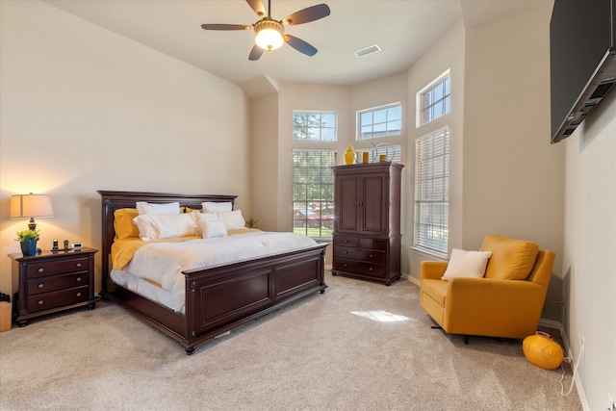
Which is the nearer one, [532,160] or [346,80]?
[532,160]

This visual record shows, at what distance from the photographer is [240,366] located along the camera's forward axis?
229cm

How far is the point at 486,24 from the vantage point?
337cm

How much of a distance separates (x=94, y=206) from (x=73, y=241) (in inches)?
19.6

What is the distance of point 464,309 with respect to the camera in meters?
2.57

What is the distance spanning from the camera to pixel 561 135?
7.16 feet

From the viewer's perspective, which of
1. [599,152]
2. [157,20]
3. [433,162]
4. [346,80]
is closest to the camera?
[599,152]

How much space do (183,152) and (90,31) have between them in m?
1.92

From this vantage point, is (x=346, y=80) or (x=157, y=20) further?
(x=346, y=80)

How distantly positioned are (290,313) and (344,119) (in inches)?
152

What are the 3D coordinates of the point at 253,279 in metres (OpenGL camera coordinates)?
(-0.59, -0.80, -3.10)

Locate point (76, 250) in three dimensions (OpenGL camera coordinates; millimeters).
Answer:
(-2718, -531, -3367)

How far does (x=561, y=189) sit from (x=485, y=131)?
3.22 feet

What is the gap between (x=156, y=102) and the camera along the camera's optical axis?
4.49 meters

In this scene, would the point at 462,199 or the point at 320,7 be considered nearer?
the point at 320,7

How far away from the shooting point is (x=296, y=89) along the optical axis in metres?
5.65

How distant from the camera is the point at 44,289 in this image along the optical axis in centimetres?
310

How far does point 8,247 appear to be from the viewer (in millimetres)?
3219

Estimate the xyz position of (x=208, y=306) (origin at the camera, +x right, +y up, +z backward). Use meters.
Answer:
(-0.92, -0.93, -2.63)

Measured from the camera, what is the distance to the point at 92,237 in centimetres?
387

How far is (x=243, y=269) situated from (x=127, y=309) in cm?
155

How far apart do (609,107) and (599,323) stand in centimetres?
119

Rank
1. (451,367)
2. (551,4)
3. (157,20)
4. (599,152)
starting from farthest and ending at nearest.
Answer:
(157,20) > (551,4) > (451,367) > (599,152)
